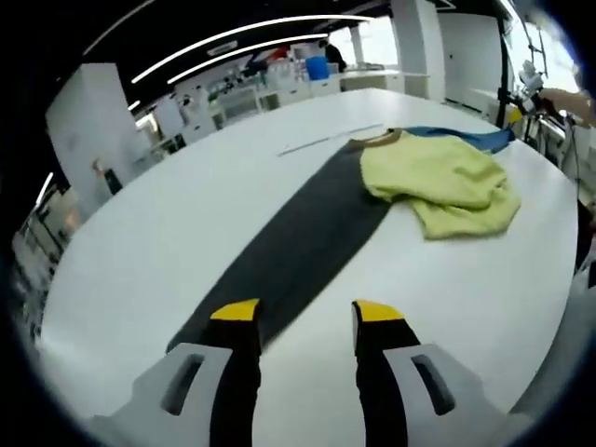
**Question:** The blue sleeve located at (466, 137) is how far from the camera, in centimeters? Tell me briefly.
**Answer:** The blue sleeve located at (466, 137) appears at a camera distance of 33.9 cm.

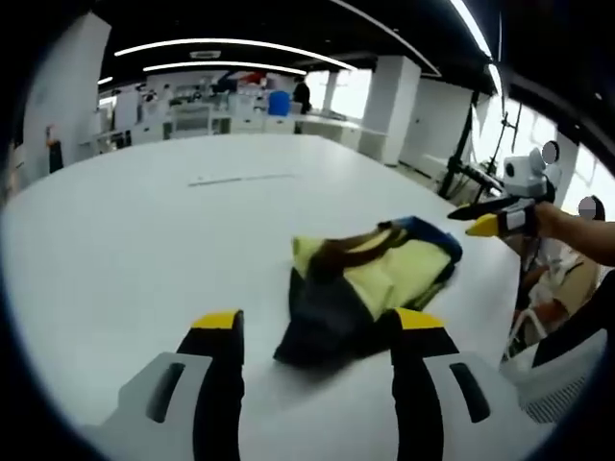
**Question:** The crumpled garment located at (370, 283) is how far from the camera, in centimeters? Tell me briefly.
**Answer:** The crumpled garment located at (370, 283) appears at a camera distance of 19.2 cm.

